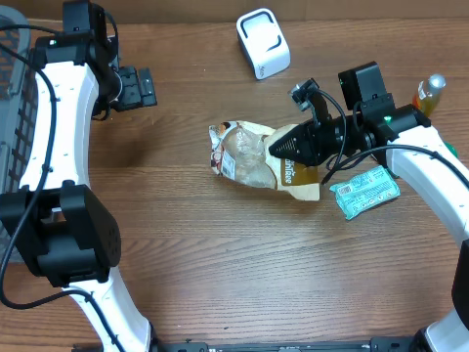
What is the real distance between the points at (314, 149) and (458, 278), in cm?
29.6
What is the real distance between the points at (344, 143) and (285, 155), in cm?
11.6
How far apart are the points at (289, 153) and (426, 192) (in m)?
0.28
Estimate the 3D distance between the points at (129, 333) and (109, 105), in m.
0.36
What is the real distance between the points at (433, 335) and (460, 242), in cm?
24.6
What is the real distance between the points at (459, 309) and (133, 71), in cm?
60.5
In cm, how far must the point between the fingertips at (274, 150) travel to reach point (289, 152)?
2.8
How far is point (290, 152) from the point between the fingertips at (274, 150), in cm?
3.0
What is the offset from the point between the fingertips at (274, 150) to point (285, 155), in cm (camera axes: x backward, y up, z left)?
2.0, -1.1, -2.0
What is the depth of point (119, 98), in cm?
73.9
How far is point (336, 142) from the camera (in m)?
0.70
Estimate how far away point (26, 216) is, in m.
0.46
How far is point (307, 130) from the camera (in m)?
0.69
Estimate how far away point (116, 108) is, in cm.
75.3
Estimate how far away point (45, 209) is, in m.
0.51
